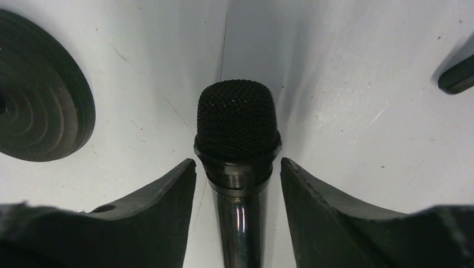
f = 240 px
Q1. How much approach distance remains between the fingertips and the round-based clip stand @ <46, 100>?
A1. around 3.9 centimeters

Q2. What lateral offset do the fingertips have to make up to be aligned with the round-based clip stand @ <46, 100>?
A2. 13.0 centimeters left

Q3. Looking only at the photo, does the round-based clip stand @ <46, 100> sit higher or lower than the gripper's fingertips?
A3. higher

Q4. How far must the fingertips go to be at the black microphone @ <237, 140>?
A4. around 2.6 centimeters

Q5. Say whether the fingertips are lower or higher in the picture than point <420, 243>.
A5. higher

